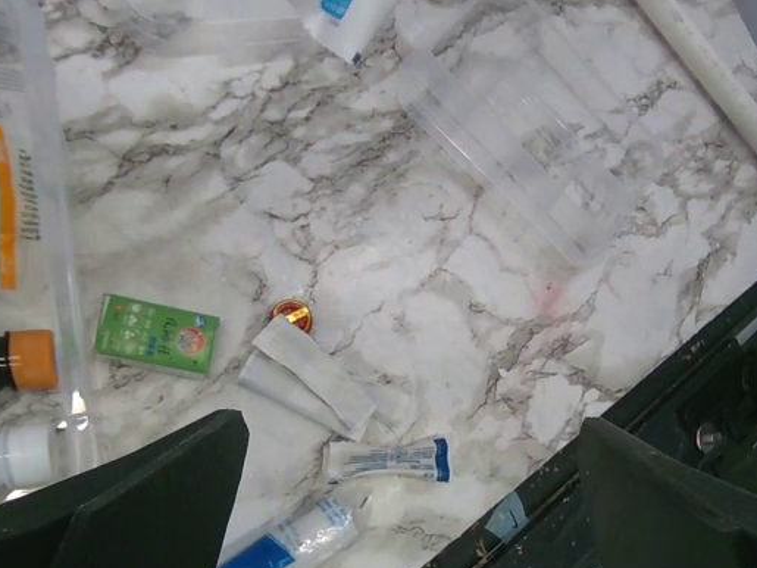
Input: Does the green carton at (156, 336) span more than 0.6 inches in width? (yes/no)
Output: Yes
Input: The small tube at (421, 461) doesn't move. Which direction in the frame, up or down, does the green carton at (156, 336) have to travel to reach it?
Output: Down
Input: The small tube at (421, 461) doesn't move. Which way, right or left, does the green carton at (156, 336) need to travel in the image to reach it?
Output: Right
